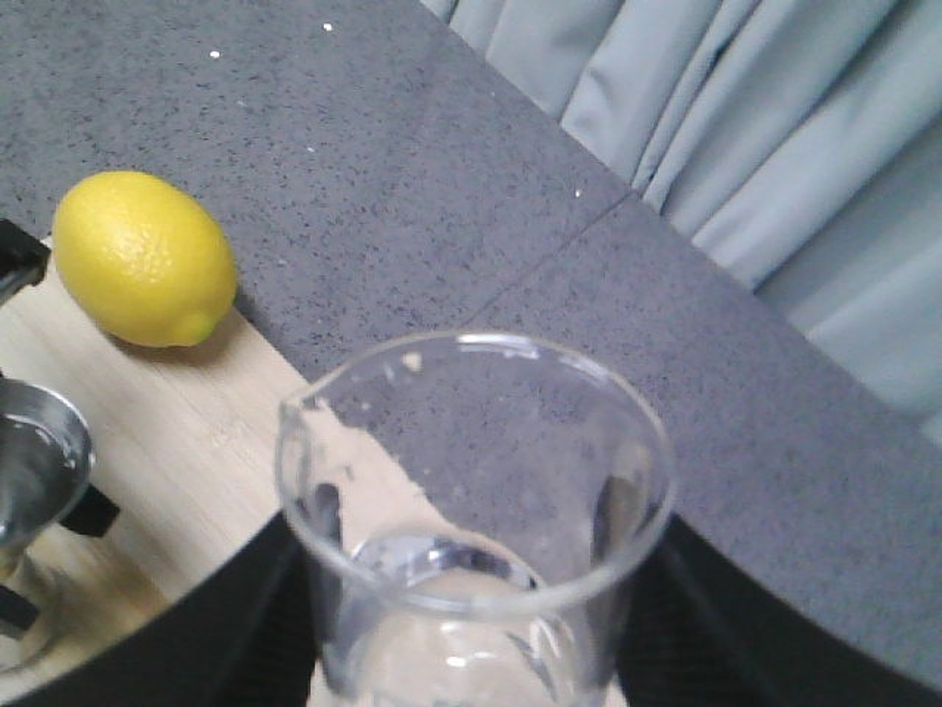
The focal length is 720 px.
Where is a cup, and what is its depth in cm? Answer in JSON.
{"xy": [476, 479], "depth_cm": 12.3}
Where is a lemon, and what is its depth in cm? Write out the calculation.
Location: (144, 261)
Edges: (72, 188), (212, 328)
Size in pixels = √((212 − 72)² + (328 − 188)²) = 198 px
Real size ≈ 7.9 cm
Distance from the camera = focal length × real size / size in pixels = 720 × 7.9 / 198 = 28.7 cm
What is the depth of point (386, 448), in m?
0.115
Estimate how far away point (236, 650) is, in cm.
7.0
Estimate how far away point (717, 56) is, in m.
0.456
